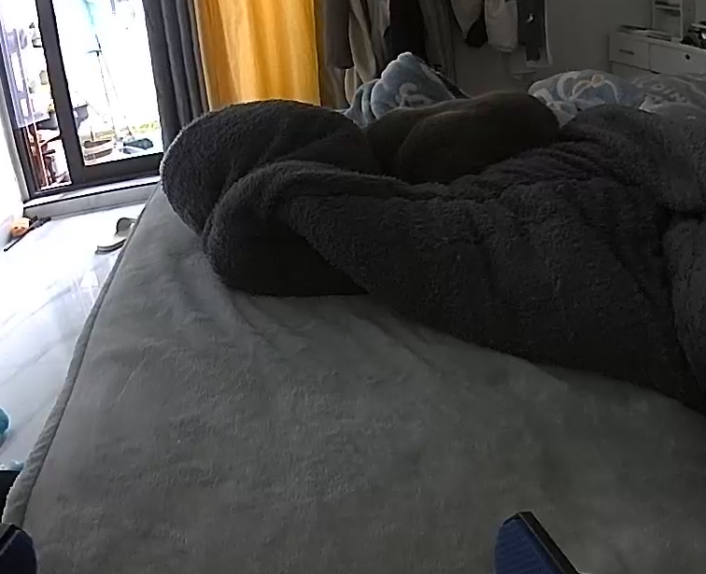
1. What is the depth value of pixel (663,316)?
Pixel (663,316) is at a depth of 0.41 metres.
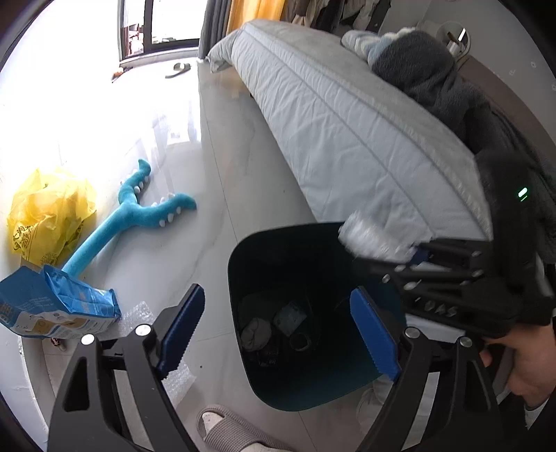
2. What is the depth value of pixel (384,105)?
Pixel (384,105) is at a depth of 0.24 metres.
